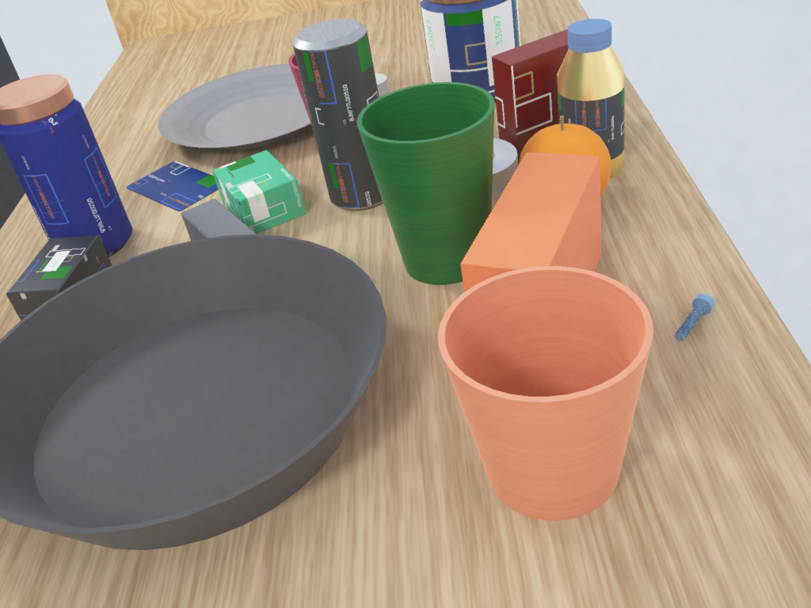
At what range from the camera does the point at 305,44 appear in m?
0.568

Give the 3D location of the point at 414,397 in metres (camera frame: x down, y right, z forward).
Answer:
(0.053, 0.005, 0.467)

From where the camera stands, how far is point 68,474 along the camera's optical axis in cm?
45.5

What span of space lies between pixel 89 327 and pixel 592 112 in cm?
37.2

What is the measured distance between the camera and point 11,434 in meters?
0.468

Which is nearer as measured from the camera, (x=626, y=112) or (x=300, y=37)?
(x=300, y=37)

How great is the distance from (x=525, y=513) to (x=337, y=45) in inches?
13.34

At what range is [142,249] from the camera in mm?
647

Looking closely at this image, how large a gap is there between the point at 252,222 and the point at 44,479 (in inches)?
9.86

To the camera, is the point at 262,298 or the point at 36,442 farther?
the point at 262,298

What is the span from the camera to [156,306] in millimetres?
553

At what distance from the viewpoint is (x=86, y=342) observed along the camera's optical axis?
0.531 metres

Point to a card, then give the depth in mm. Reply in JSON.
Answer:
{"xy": [175, 186], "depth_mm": 724}

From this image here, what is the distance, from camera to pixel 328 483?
0.427 metres

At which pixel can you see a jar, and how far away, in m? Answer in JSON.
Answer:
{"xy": [60, 161], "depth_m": 0.588}

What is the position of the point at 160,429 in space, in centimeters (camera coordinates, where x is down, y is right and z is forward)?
(7.1, -13.9, 47.3)

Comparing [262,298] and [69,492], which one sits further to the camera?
[262,298]

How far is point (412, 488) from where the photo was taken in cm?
41.5

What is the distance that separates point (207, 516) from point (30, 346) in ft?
0.665
